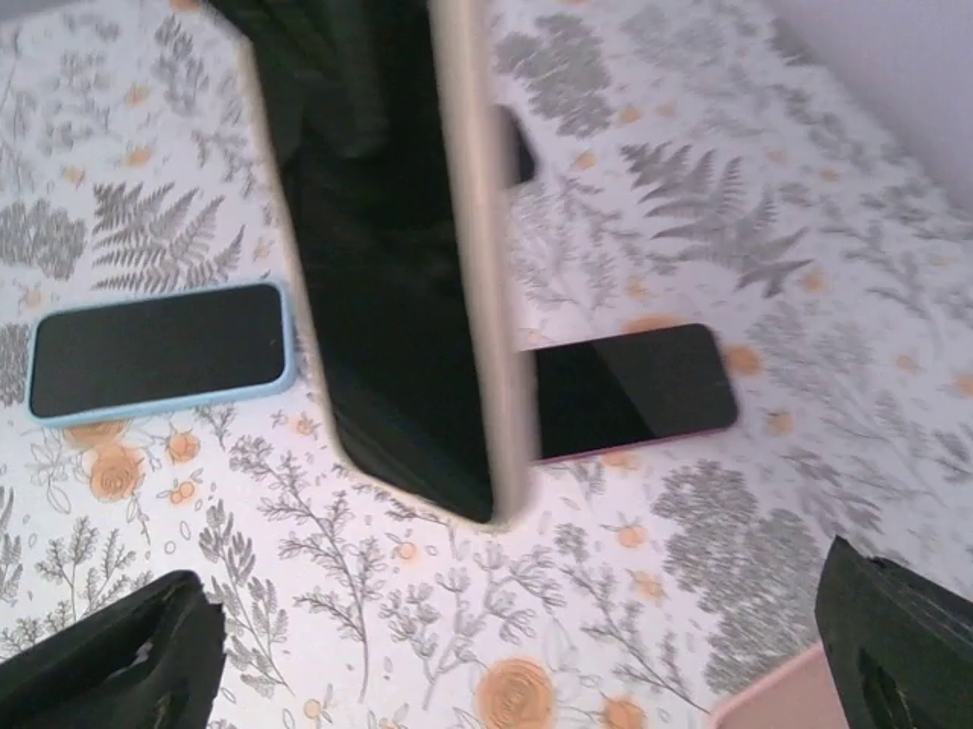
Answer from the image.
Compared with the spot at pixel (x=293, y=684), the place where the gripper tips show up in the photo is higher.
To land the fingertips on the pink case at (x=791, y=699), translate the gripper 13.5cm right, 22.6cm down and 16.2cm forward.
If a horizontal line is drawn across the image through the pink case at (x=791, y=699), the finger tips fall above it.
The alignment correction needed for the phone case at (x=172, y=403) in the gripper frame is 21.0cm left and 10.8cm down.
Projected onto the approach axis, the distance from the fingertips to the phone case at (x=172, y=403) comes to 25.6cm.
